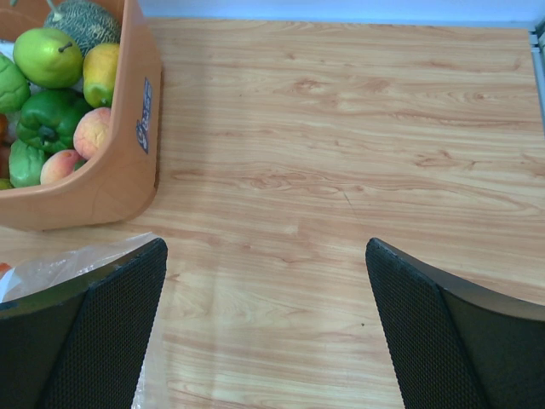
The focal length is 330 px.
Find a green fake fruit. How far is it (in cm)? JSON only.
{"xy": [14, 85], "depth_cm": 38.6}
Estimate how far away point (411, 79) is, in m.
0.544
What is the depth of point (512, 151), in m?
0.479
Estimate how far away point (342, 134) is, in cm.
51.7
